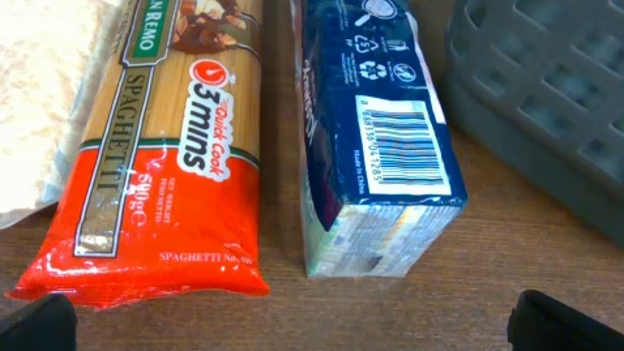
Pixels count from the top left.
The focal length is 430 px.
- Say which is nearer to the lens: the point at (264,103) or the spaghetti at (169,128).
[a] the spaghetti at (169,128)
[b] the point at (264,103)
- a
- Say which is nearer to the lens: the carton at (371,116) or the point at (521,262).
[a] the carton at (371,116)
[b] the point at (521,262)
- a
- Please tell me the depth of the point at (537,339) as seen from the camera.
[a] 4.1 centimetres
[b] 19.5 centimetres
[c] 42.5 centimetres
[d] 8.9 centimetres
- d
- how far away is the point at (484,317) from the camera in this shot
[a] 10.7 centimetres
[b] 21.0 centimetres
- b
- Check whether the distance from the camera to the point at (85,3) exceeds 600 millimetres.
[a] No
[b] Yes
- a
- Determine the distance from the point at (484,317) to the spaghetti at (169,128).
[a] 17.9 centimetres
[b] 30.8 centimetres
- a
